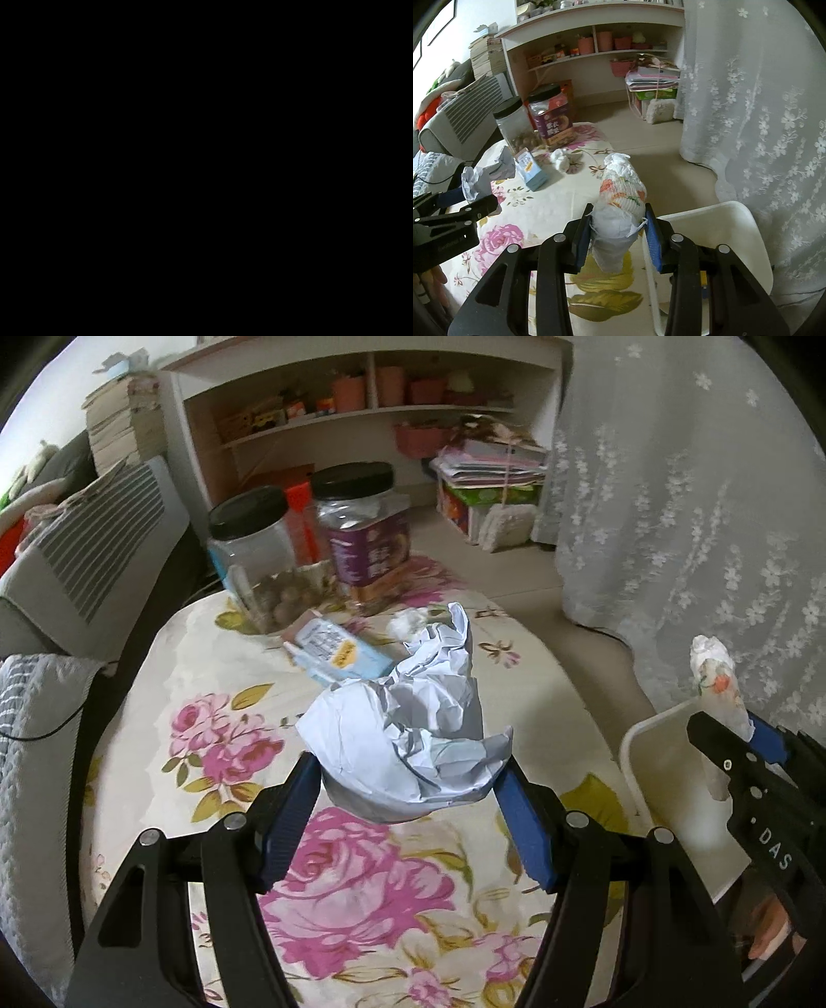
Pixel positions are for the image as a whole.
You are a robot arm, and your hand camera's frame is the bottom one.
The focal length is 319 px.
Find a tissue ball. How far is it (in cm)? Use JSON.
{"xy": [408, 621], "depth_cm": 32.1}
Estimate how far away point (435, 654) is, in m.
0.12
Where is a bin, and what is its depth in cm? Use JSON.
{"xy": [666, 786], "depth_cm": 37.6}
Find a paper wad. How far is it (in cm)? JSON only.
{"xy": [408, 729], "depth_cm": 9.2}
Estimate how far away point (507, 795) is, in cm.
9.4
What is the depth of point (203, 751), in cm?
27.9
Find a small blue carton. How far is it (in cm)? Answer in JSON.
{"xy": [341, 651], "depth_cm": 30.5}
